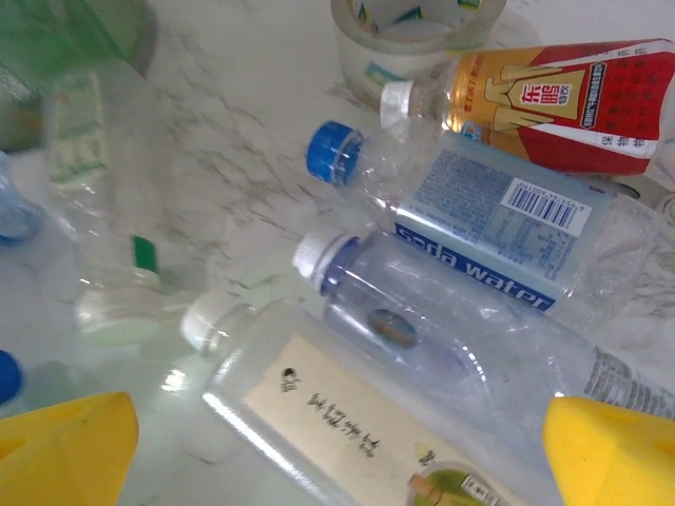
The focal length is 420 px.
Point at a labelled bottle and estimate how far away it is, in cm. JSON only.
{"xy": [563, 245], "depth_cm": 16.3}
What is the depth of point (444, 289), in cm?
17.4
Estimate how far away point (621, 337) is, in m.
0.200
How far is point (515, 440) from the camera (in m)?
0.147
